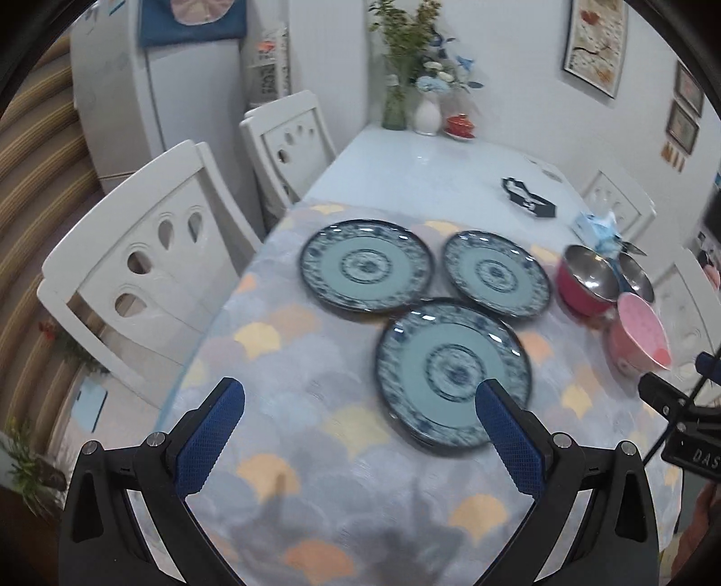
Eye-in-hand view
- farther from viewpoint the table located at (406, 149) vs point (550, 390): table located at (406, 149)
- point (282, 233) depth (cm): 39
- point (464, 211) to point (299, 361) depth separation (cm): 21
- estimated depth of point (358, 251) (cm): 38
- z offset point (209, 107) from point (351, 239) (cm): 33
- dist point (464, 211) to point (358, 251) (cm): 25
